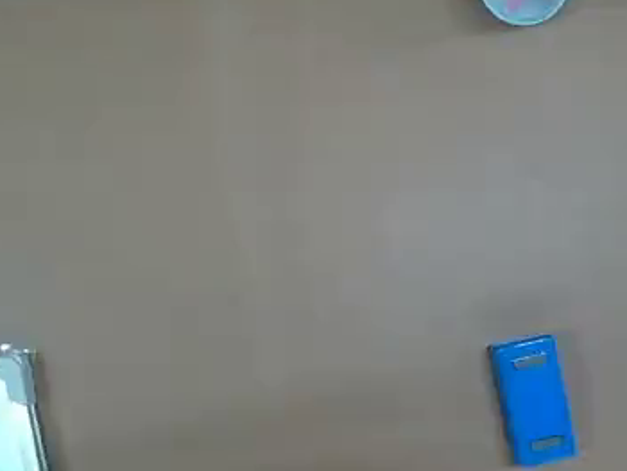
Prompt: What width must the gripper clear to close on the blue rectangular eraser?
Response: 0.055 meters

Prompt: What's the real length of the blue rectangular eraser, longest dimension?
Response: 0.108 meters

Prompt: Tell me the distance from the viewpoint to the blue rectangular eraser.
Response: 0.595 meters

